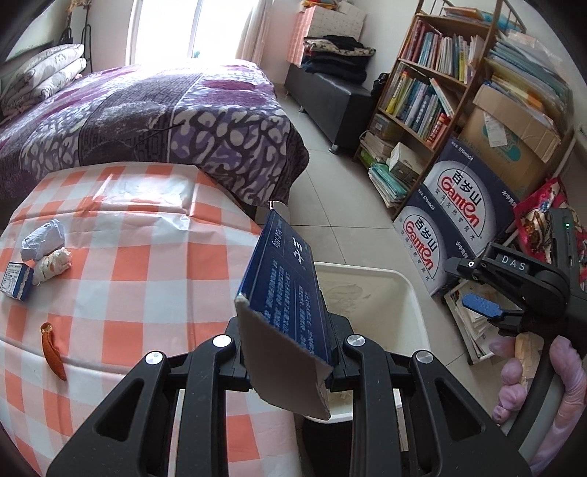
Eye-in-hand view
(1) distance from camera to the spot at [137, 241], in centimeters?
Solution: approx. 27.2 cm
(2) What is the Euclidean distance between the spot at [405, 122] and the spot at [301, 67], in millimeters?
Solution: approx. 1209 mm
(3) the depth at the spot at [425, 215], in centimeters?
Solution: approx. 73.1 cm
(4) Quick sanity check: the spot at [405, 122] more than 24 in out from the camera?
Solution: yep
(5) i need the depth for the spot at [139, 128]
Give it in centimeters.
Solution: approx. 37.3 cm
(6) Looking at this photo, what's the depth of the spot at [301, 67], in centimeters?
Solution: approx. 149.3 cm
